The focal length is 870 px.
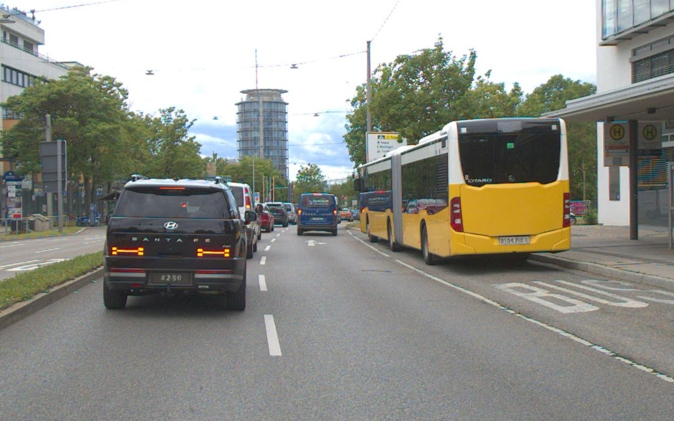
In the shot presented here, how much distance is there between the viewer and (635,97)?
1934 cm

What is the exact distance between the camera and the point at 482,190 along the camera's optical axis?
58.3 feet

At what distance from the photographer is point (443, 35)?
122 feet

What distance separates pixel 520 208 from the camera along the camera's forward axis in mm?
17826

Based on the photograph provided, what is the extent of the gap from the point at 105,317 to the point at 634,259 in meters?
11.0

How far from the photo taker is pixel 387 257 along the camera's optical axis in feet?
75.7

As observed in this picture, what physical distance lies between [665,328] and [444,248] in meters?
8.90

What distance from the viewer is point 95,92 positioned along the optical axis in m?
70.5

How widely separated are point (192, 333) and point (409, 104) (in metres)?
26.3

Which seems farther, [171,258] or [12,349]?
[171,258]

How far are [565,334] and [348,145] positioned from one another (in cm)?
4753

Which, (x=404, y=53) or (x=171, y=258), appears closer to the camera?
(x=171, y=258)

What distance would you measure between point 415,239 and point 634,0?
49.4 ft

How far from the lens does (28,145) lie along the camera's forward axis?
221 ft

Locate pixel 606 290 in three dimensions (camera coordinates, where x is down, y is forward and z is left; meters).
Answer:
(1.23, 13.96, -4.31)

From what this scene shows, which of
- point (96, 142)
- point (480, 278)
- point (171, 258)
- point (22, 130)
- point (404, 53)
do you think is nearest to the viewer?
point (171, 258)

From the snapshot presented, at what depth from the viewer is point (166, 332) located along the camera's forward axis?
32.5ft

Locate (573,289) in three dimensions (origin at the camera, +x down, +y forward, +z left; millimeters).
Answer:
(1238, 14262, -3880)

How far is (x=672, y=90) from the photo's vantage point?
18.1 m

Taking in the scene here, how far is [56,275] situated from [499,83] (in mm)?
39206

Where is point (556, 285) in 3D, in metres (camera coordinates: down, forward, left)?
(1.23, 15.02, -3.79)

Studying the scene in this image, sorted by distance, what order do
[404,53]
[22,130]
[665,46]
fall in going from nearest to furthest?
[665,46] < [404,53] < [22,130]
